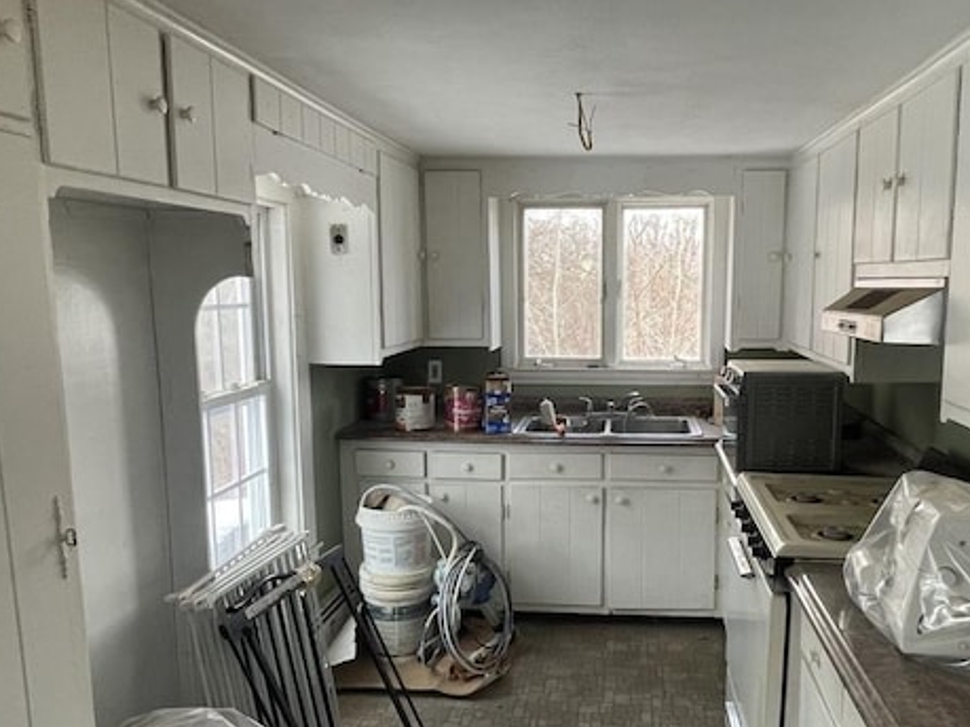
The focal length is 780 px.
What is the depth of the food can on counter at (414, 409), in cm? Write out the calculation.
Opposite edges: (414, 387), (414, 431)
Real span ≈ 20.8 cm
Span in pixels = 431 - 387 = 44 px
Distance = focal length × real span / span in pixels = 780 × 20.8 / 44 = 368.7 cm
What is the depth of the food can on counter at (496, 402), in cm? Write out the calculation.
Opposite edges: (498, 371), (498, 433)
Real span ≈ 29.5 cm
Span in pixels = 433 - 371 = 62 px
Distance = focal length × real span / span in pixels = 780 × 29.5 / 62 = 371.1 cm
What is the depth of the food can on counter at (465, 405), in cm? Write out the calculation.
Opposite edges: (463, 385), (463, 432)
Real span ≈ 22.6 cm
Span in pixels = 432 - 385 = 47 px
Distance = focal length × real span / span in pixels = 780 × 22.6 / 47 = 375.1 cm
